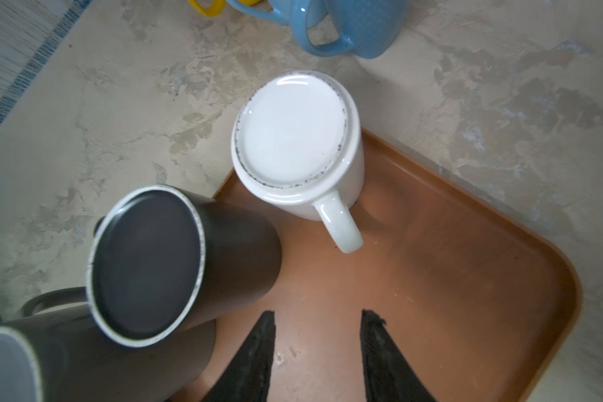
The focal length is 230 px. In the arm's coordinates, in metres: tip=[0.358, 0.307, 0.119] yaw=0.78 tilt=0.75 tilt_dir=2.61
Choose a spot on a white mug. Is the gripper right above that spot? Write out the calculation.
White mug: at (298, 152)
Where the gripper would land: (342, 294)
Offset right in the picture ≈ -0.013 m
Offset up in the picture ≈ 0.082 m
Picture right, in the arm's axes = (cos(yaw), sin(yaw)) = (cos(0.78), sin(0.78)) = (0.711, 0.703)
Picture up, in the arm's axes = (-sin(yaw), cos(yaw)) = (-0.703, 0.711)
Move = offset right * picture right + offset up * picture up = -0.013 * (0.711, 0.703) + 0.082 * (-0.703, 0.711) = (-0.067, 0.049) m
New position = tip + move = (0.358, 0.307) + (-0.067, 0.049) = (0.291, 0.356) m
Distance to move = sqrt((-0.067)^2 + 0.049^2) = 0.083 m
Lined up (within 0.02 m)? 0.083 >= 0.02, so no
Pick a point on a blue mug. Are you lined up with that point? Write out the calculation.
Blue mug: at (367, 21)
Where the gripper would land: (342, 294)
Offset right in the picture ≈ 0.032 m
Offset up in the picture ≈ 0.197 m
Picture right, in the arm's axes = (cos(yaw), sin(yaw)) = (cos(0.78), sin(0.78)) = (0.711, 0.703)
Picture up, in the arm's axes = (-sin(yaw), cos(yaw)) = (-0.703, 0.711)
Move = offset right * picture right + offset up * picture up = 0.032 * (0.711, 0.703) + 0.197 * (-0.703, 0.711) = (-0.116, 0.163) m
New position = tip + move = (0.358, 0.307) + (-0.116, 0.163) = (0.242, 0.470) m
Distance to move = sqrt((-0.116)^2 + 0.163^2) = 0.200 m
Lined up (within 0.02 m)? 0.200 >= 0.02, so no
